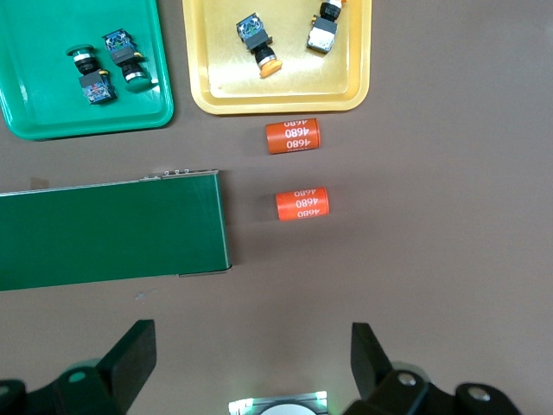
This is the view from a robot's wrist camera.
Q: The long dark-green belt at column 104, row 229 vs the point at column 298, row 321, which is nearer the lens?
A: The long dark-green belt at column 104, row 229.
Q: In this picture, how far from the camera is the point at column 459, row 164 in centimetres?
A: Approx. 56.1 cm.
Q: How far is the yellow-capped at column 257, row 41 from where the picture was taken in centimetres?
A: Approx. 47.7 cm.
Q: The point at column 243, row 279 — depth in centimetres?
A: Approx. 60.3 cm.
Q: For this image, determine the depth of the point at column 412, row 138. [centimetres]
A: Approx. 54.7 cm.
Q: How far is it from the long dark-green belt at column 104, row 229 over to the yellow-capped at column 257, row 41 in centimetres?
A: Approx. 35.6 cm.
